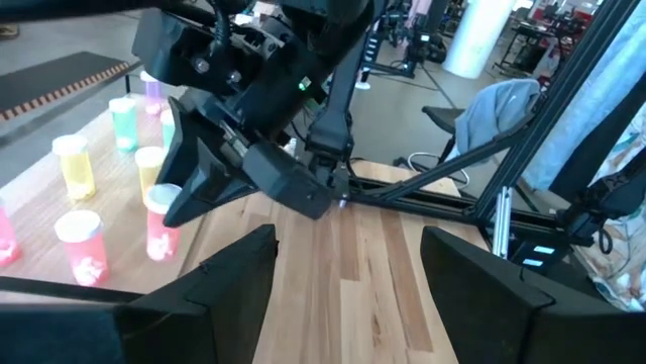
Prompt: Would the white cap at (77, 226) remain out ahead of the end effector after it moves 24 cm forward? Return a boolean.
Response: False

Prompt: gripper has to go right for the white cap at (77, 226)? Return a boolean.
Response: False

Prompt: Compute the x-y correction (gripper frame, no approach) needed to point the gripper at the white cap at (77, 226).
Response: Left 19.3 cm; down 5.5 cm

